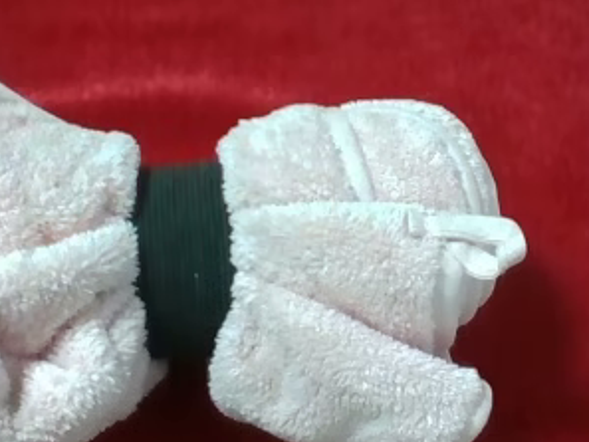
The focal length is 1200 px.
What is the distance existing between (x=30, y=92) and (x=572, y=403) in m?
0.208

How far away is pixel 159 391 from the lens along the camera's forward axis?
1.213 ft

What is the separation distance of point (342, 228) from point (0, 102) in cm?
10.0

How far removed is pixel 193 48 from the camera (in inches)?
16.99

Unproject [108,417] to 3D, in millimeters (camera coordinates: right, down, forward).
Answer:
(-50, 53, 325)

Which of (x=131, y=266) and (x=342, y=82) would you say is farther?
(x=342, y=82)

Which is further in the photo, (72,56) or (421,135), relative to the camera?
(72,56)

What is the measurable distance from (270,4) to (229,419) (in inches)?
6.29

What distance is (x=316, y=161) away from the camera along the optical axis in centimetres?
32.1

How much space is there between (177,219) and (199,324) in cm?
3.0

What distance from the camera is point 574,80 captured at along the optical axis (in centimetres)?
44.1

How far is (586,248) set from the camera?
1.340ft

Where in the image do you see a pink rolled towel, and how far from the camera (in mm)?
(171, 276), 321 mm

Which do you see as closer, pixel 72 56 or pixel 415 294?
pixel 415 294

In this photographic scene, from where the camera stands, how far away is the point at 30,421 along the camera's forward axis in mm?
304

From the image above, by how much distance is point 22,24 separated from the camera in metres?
0.429

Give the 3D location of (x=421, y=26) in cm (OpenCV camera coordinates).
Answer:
(4.7, -7.2, 44.5)

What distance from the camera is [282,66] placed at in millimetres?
431
